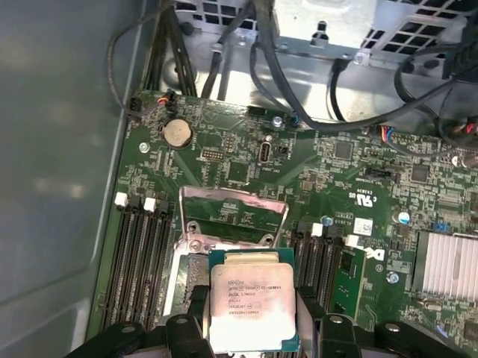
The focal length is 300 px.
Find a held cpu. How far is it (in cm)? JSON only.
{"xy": [252, 309], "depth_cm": 14.9}
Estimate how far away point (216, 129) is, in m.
0.221
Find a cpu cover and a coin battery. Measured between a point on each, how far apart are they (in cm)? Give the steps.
Cpu cover: at (233, 217), depth ≈ 21.6 cm
Coin battery: at (178, 132), depth ≈ 21.5 cm
Difference across the image ≈ 7.4 cm
Depth difference = 21.6 - 21.5 = 0.1 cm
Distance = √(difference across the image² + depth difference²) = √(7.4² + 0.1²) = 7.4 cm
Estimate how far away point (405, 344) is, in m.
0.097
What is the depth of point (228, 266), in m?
0.155
